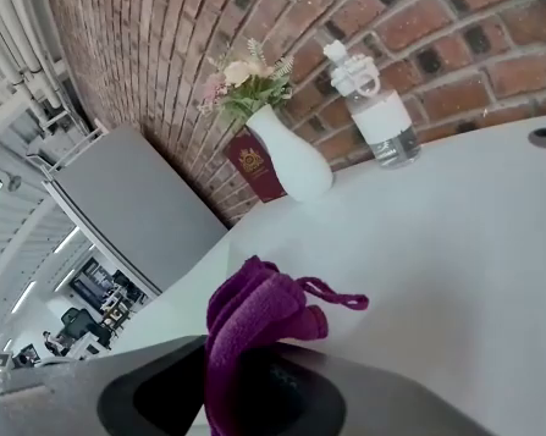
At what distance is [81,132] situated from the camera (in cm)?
136.2

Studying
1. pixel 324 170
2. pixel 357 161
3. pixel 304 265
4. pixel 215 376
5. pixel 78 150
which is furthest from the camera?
pixel 78 150

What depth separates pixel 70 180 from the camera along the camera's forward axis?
55.0 cm

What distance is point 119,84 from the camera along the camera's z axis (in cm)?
65.5

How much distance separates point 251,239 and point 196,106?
49.5cm

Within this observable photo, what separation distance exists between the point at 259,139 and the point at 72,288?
4.753 m

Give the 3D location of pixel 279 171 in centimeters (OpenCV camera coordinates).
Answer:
(1.4, -9.8, 39.7)

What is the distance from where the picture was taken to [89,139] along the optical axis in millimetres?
1009

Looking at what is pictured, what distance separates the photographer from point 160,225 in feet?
2.627

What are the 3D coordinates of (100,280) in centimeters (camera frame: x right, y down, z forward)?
(-365.6, 128.2, 271.3)

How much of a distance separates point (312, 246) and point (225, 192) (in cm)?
68.8

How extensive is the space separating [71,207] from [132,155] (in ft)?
1.323

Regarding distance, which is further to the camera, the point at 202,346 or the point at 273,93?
the point at 273,93

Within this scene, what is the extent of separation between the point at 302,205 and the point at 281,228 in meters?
0.075

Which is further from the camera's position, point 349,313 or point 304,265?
point 304,265

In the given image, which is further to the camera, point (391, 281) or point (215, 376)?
point (391, 281)

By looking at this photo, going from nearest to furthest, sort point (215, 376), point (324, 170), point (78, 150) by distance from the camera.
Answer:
point (215, 376), point (324, 170), point (78, 150)

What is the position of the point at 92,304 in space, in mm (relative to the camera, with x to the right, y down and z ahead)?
(-3768, 1798, 2434)

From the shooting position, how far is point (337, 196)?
349 millimetres

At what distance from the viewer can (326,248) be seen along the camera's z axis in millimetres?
247

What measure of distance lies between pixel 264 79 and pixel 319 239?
272 mm

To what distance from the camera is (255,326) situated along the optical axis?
0.252 ft

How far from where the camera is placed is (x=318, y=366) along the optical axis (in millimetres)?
62
